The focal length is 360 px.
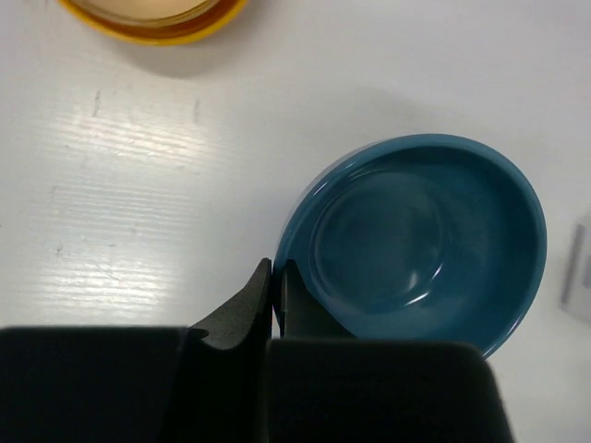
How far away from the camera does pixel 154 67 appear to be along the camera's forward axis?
0.785 feet

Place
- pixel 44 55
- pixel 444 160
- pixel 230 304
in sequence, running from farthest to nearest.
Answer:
pixel 44 55
pixel 444 160
pixel 230 304

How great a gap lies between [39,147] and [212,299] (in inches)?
6.03

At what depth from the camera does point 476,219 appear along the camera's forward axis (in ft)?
0.554

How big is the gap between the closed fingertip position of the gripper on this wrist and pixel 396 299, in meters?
0.074

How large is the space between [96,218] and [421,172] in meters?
0.209

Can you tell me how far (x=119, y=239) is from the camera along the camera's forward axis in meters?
0.248

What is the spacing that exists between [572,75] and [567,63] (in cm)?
1.1

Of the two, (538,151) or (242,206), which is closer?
(242,206)

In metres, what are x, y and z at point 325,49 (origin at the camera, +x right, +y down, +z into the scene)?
(0.023, -0.126, 0.260)

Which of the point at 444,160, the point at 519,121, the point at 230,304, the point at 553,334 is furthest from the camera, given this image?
the point at 553,334

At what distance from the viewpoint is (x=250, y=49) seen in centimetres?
25.0

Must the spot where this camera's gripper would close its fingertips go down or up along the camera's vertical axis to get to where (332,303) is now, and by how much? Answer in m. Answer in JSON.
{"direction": "down", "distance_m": 0.022}

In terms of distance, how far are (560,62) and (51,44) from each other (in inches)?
15.05

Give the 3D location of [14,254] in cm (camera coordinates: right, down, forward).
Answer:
(-18.5, 2.0, 23.7)

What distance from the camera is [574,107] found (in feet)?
1.003

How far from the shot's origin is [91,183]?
0.789 feet

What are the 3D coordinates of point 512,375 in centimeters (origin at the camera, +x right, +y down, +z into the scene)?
(20.1, 14.0, 32.9)

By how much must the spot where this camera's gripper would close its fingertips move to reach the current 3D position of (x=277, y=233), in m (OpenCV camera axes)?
(-0.006, -0.010, 0.120)

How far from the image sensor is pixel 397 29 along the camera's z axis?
0.879ft

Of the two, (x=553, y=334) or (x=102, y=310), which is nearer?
(x=102, y=310)

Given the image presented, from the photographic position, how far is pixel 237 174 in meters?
0.259

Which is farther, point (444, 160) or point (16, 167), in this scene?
point (16, 167)

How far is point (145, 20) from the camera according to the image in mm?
176

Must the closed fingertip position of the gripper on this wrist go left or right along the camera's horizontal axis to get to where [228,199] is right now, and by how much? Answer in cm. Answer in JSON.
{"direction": "left", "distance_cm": 4.1}

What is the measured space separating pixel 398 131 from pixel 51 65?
0.242 metres

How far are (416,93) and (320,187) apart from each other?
191 millimetres
